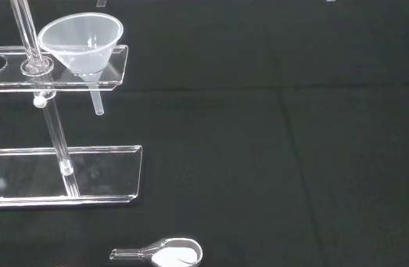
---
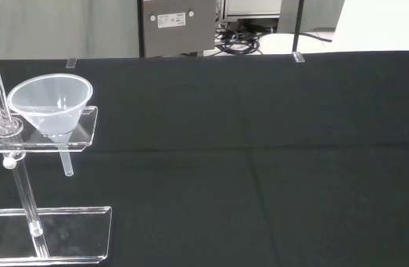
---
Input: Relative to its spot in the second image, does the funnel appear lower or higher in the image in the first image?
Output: higher
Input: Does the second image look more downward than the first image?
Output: no
